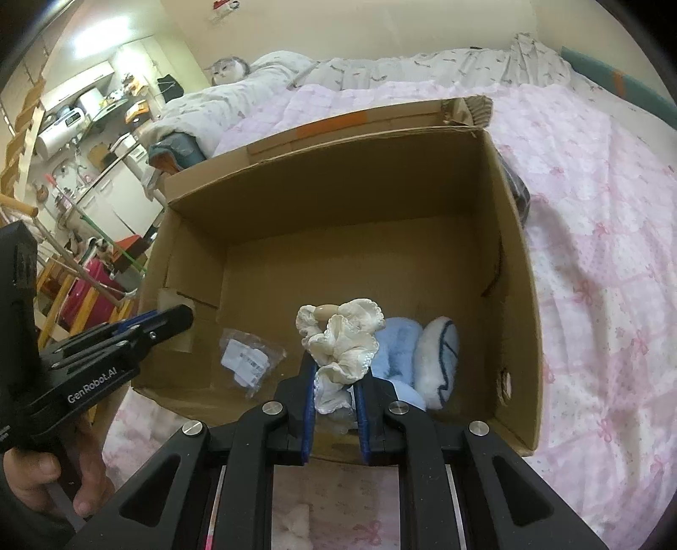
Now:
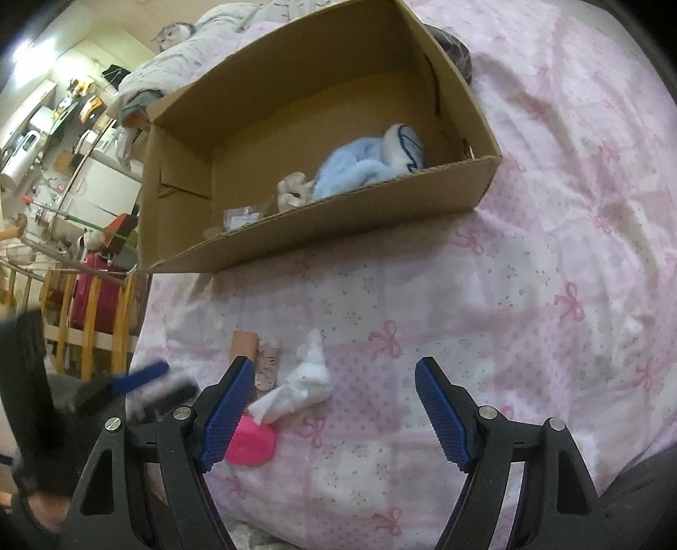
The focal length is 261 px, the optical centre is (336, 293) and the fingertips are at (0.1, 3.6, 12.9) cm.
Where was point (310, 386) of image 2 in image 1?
out of view
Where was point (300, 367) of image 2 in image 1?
[284, 536]
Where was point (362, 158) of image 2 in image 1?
[393, 352]
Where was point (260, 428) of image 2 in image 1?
out of view
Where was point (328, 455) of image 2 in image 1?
out of view
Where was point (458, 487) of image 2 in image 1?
out of view
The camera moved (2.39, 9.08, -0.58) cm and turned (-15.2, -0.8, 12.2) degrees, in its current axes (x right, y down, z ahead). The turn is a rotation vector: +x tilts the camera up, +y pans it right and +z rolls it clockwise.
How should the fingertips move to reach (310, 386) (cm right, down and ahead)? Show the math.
In image 1: out of view, so can't triangulate
Estimated depth ≈ 16.2 cm
Right of the camera ≈ -1.7 cm
Down from the camera ≈ 6.1 cm
Offset = (right, down, depth) − fingertips = (-1.7, 6.1, 16.2) − (0.1, 3.6, 12.9) = (-1.8, 2.5, 3.3) cm
If I closed now, would that point be between the fingertips? no
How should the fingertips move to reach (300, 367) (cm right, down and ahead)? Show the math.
In image 1: (284, 536)
Lens distortion: too large to triangulate
Estimated depth ≈ 16.8 cm
Right of the camera ≈ -2.4 cm
Down from the camera ≈ 4.9 cm
Offset = (right, down, depth) − fingertips = (-2.4, 4.9, 16.8) − (0.1, 3.6, 12.9) = (-2.5, 1.3, 3.9) cm
If I closed now, would that point be between the fingertips? no
